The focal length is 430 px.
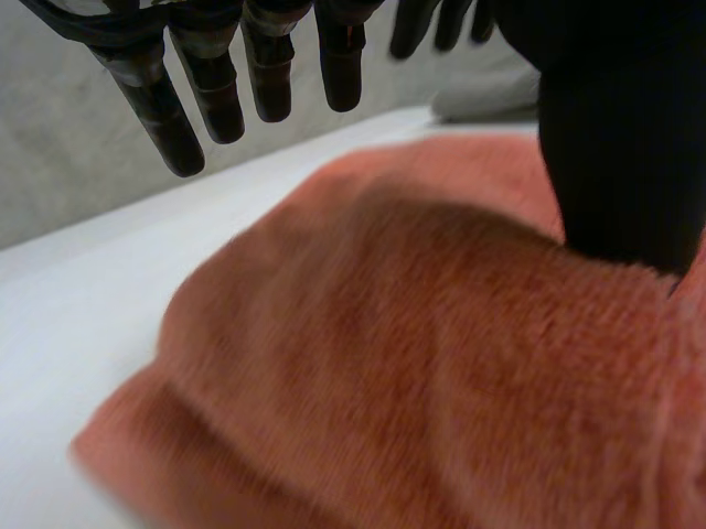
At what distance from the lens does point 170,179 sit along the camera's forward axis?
623 millimetres

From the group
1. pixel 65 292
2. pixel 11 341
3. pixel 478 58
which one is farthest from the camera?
pixel 478 58

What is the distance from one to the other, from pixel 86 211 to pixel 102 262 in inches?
9.23

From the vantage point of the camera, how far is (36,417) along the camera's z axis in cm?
19.6

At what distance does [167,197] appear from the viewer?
0.578m

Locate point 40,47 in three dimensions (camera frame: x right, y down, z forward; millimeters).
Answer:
(-362, -255, 496)

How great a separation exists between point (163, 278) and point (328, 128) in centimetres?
54.6

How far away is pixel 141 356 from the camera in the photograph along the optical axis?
22.5cm

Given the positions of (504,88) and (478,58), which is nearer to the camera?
(504,88)

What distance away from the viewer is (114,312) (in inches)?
10.96

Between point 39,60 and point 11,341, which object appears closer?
point 11,341

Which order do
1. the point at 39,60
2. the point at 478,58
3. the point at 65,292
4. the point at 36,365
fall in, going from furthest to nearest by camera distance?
1. the point at 478,58
2. the point at 39,60
3. the point at 65,292
4. the point at 36,365

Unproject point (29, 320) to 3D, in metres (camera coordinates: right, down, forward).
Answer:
(-0.225, 0.036, 0.297)

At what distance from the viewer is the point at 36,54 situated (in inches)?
19.51

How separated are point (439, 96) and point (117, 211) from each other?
0.457 metres

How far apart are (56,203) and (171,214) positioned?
0.178m

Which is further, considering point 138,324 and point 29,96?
point 29,96

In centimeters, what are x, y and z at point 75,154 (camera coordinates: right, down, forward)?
(-35.1, -14.3, 54.1)

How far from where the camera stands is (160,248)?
37.8cm

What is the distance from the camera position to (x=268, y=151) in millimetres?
717

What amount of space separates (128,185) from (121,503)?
1.756 ft

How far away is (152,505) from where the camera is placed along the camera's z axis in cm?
14.0

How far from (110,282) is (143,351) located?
0.422 feet
